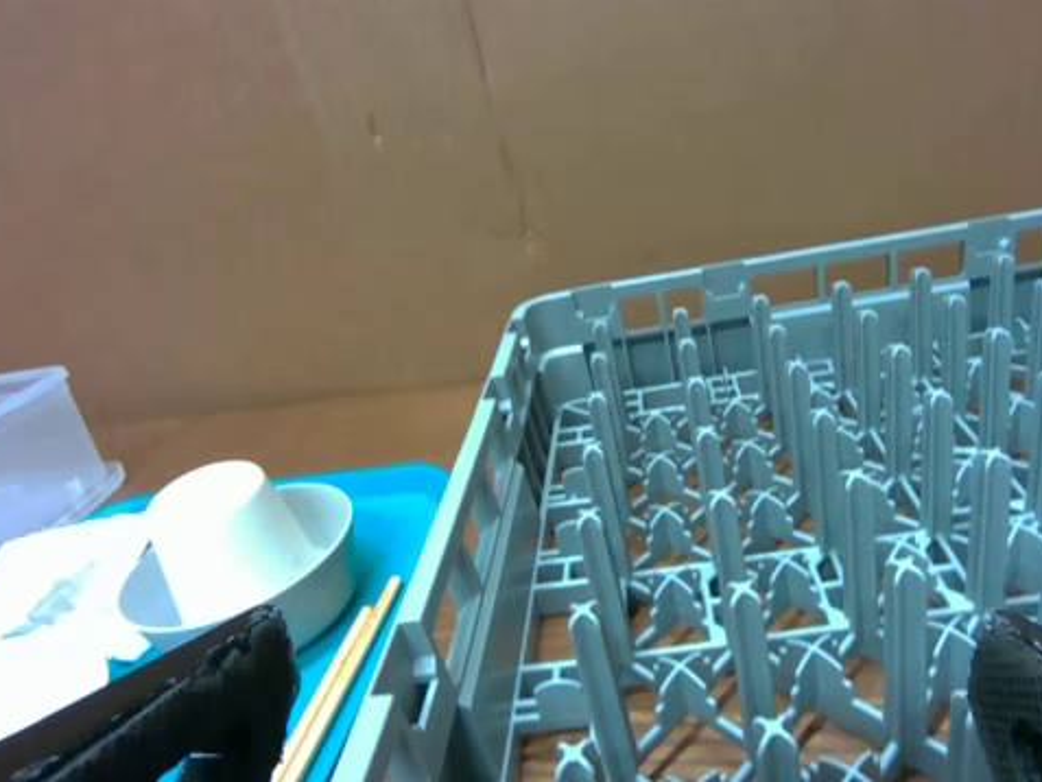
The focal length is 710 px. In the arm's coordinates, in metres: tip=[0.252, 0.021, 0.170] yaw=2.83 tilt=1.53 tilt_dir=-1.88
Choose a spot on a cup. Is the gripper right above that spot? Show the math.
Cup: at (234, 551)
Where the gripper would land: below the picture
Gap right in the picture ≈ -0.225 m
Gap up in the picture ≈ 0.209 m
Picture right, in the arm's axes = (cos(yaw), sin(yaw)) = (cos(2.83), sin(2.83)) = (-0.952, 0.307)
Picture up, in the arm's axes = (-sin(yaw), cos(yaw)) = (-0.307, -0.952)
Move = gap right × picture right + gap up × picture up = -0.225 × (-0.952, 0.307) + 0.209 × (-0.307, -0.952) = (0.150, -0.268) m
New position = tip + move = (0.252, 0.021) + (0.150, -0.268) = (0.402, -0.247) m
Length of the move = √(0.150² + (-0.268)²) = 0.307 m
Lined up (within 0.02 m)? 0.307 ≥ 0.02, so no
